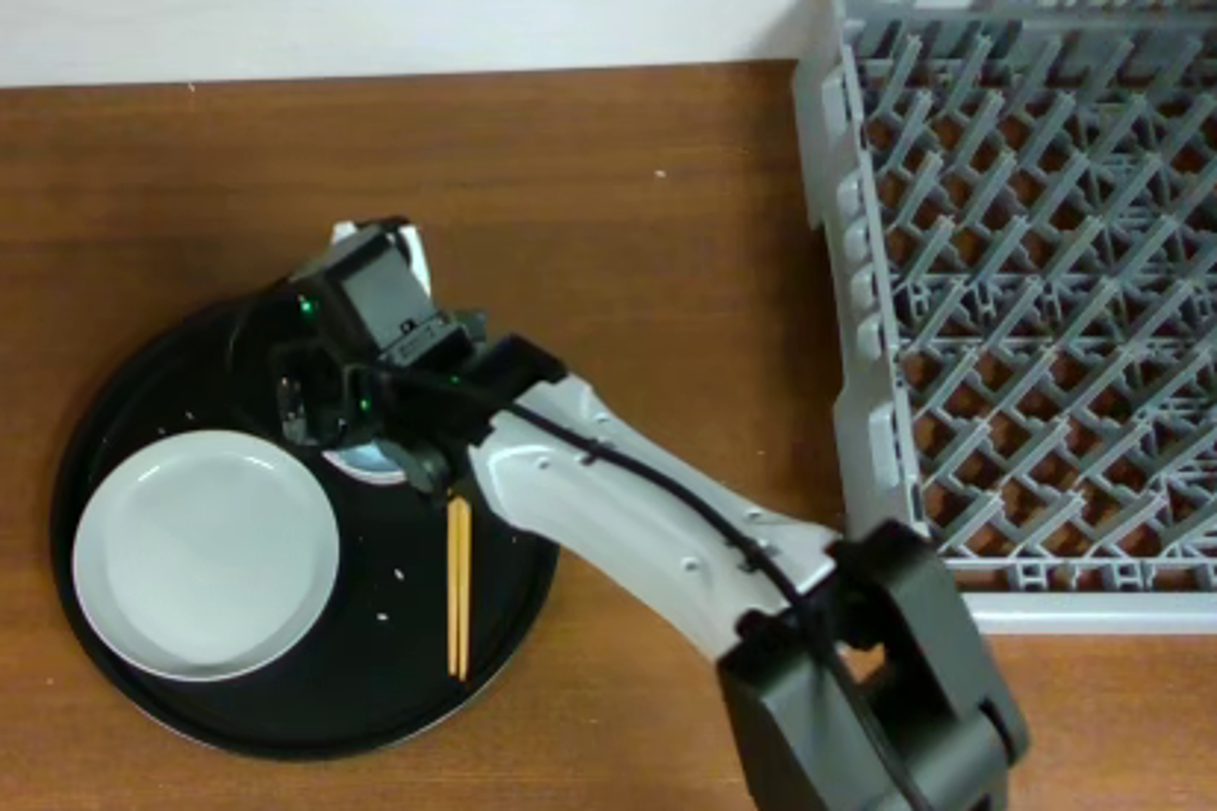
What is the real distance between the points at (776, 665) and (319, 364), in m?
0.397
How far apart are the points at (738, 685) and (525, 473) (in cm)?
15.5
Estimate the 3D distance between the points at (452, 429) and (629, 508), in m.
0.104
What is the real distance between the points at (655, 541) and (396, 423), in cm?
17.3
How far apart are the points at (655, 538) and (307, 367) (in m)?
0.318
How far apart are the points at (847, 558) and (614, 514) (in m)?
0.099
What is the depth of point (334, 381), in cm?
80.4
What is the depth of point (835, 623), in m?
0.521
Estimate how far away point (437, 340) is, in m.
0.689
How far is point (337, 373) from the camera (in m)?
0.804
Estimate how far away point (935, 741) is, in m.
0.505
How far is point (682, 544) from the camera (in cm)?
53.2
